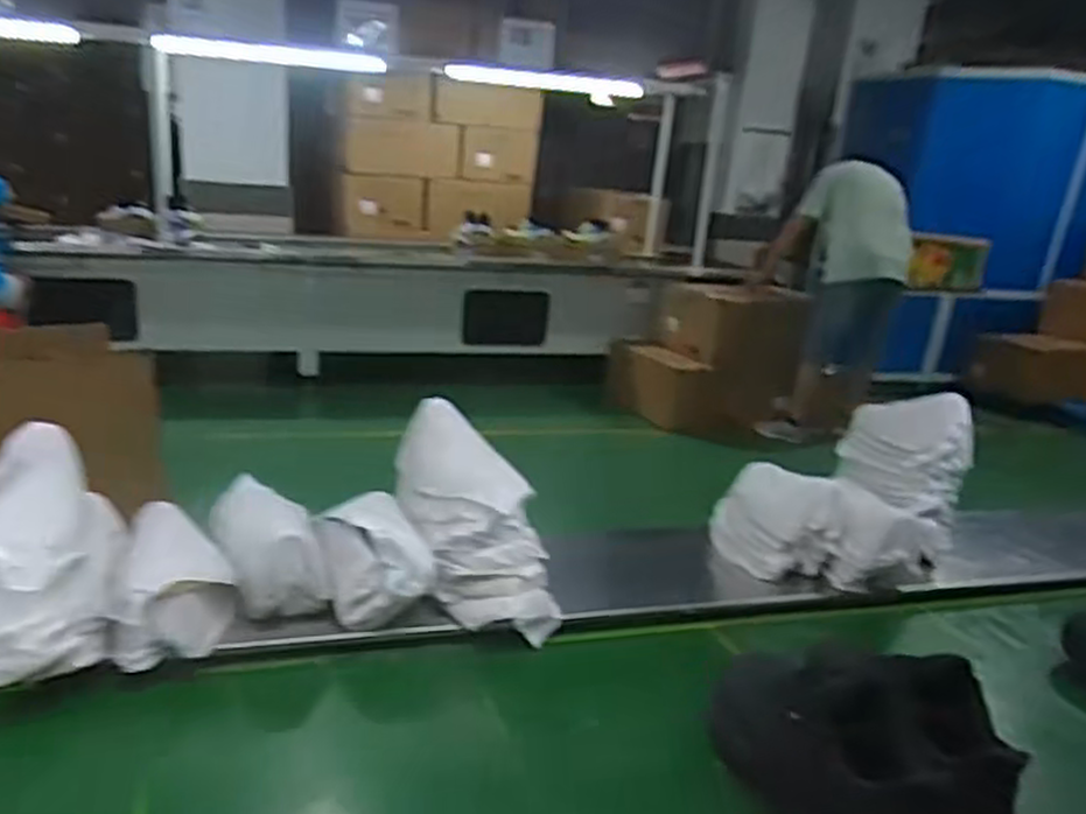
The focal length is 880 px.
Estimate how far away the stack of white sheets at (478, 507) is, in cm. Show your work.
Opposite edges: (437, 396), (534, 647)
Physical span ≈ 32.2 cm
Apparent span = sqrt((534 - 437)^2 + (647 - 396)^2) = 269 px
Depth = focal length * physical span / apparent span = 880 * 32.2 / 269 = 105.3 cm
